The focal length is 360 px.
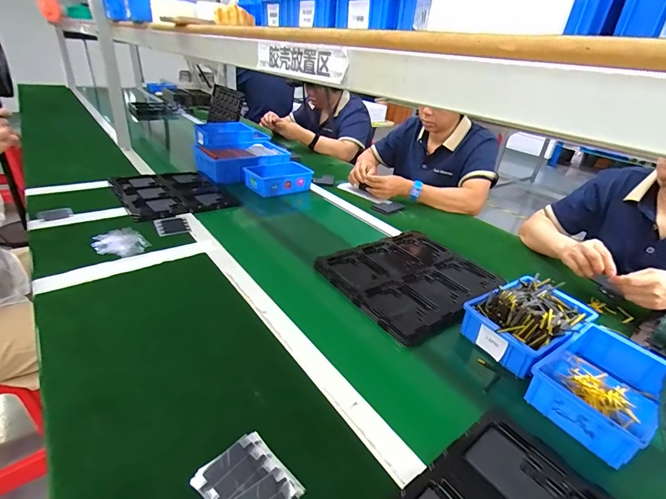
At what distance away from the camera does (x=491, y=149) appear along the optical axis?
1.204 meters

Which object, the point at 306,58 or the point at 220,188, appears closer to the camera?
the point at 306,58

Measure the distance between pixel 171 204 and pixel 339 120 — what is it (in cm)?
101.8

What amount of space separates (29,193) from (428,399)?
1.121 m

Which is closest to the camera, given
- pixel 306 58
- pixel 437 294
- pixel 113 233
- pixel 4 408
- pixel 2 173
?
pixel 306 58

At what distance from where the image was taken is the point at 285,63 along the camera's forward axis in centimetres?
48.7

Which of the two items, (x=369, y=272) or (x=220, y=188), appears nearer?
(x=369, y=272)

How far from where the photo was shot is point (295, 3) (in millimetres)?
714

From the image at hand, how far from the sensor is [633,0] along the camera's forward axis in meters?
0.331

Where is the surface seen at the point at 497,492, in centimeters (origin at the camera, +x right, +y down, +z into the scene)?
(18.4, 27.2, 39.8)

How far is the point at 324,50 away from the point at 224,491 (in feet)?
1.635

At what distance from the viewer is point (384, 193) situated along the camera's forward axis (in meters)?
1.173

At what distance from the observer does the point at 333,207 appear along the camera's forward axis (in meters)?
1.194

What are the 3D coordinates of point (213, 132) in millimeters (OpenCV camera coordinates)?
(-443, -435, 1319)

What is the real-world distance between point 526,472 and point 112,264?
77.8 cm

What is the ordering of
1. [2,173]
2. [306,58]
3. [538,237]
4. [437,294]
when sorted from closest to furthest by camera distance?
[306,58] → [437,294] → [538,237] → [2,173]

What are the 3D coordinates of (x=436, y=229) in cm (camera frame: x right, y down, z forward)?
(30.4, -5.9, 104.7)

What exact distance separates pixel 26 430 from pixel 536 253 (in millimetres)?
1712

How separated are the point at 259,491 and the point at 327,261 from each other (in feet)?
1.541

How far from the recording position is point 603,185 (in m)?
0.933

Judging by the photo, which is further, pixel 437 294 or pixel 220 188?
pixel 220 188

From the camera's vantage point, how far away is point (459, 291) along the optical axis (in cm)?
73.7

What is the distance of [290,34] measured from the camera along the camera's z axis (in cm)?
46.5
